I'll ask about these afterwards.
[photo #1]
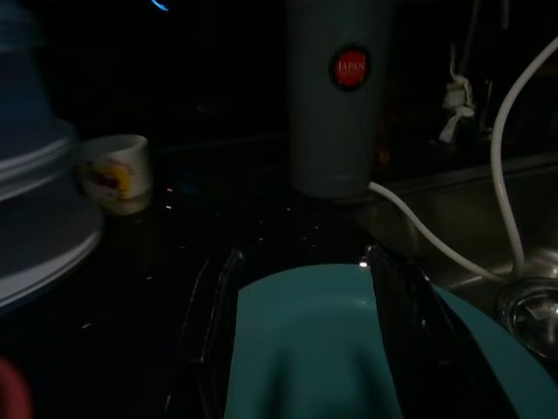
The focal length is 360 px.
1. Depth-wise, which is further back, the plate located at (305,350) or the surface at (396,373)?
the plate located at (305,350)
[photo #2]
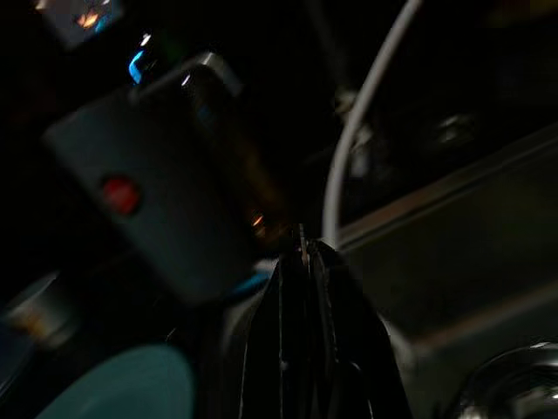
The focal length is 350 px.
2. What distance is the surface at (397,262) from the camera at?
approx. 42.7 cm
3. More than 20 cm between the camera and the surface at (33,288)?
yes
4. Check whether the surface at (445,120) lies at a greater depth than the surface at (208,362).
yes
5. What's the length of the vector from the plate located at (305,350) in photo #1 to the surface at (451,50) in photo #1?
approx. 53.4 cm
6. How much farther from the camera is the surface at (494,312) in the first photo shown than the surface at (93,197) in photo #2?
17.3 cm
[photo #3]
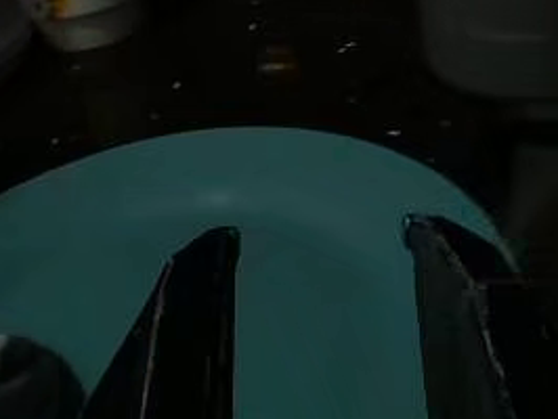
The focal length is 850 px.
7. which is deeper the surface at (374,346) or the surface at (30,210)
the surface at (30,210)
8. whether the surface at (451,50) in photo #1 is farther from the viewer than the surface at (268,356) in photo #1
yes
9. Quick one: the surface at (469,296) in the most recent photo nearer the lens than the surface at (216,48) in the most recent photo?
yes
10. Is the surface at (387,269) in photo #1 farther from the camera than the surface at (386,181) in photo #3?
no
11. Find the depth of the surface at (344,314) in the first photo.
approx. 27.4 cm
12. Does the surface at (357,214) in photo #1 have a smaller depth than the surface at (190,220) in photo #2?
no
